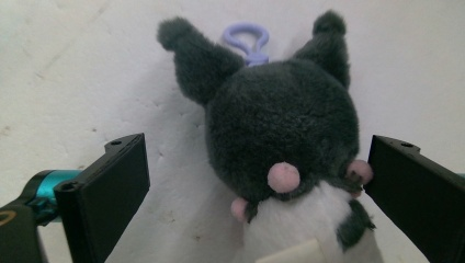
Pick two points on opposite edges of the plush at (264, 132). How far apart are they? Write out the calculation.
Physical size ~ 5.5 cm
Edges: (207, 143), (356, 116)
Size in the image = sqrt((356 - 207)**2 + (143 - 116)**2) = 151 px
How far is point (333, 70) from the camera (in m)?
0.098
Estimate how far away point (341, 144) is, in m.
0.080
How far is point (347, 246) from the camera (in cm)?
6.6
